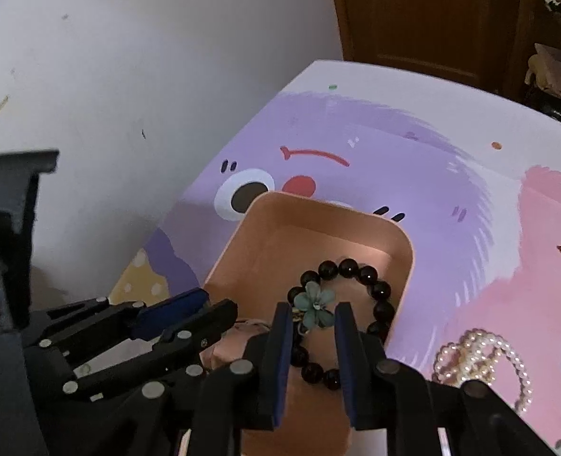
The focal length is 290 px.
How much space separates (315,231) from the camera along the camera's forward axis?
245 millimetres

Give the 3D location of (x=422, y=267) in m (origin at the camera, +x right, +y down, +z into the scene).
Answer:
(0.110, 0.031, 0.205)

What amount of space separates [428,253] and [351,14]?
1.404m

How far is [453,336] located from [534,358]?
7.4cm

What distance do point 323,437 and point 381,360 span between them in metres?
0.126

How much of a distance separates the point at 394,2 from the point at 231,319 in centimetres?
140.4

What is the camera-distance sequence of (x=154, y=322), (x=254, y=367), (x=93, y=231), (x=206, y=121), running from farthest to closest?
1. (x=206, y=121)
2. (x=93, y=231)
3. (x=154, y=322)
4. (x=254, y=367)

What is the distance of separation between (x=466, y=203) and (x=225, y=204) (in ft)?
0.771

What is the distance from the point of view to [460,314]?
176mm

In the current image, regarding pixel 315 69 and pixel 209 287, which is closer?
pixel 209 287

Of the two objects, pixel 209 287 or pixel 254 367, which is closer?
pixel 254 367

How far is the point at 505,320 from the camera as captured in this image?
161mm

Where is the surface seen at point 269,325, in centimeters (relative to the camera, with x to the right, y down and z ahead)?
(-0.9, 6.9, 19.7)

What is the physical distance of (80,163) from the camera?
1.882 feet

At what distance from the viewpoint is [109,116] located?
1.938 feet

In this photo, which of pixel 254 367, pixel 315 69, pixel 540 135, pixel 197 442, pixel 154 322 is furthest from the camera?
pixel 315 69

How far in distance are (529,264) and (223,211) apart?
293 mm

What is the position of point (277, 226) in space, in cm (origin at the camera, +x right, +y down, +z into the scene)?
(-0.3, -0.1, 25.5)

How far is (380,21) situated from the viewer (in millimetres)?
1054

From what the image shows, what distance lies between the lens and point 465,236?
206mm

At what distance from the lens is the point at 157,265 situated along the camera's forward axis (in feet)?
0.921

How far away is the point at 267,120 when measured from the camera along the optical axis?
35.9 cm

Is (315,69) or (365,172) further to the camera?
(315,69)
